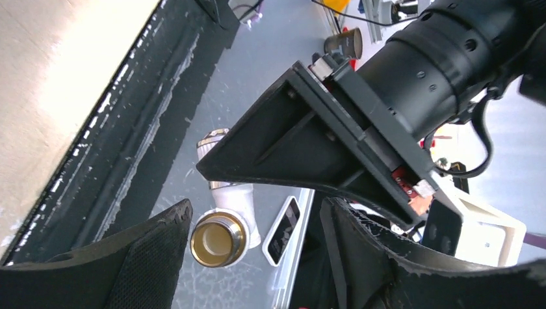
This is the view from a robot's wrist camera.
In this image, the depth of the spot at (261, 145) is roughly 0.15 m.
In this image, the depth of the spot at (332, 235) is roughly 0.13 m.
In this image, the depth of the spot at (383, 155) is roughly 0.14 m.
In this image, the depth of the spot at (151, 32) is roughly 0.34 m.
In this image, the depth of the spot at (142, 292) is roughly 0.08 m.
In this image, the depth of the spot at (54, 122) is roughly 0.26 m.
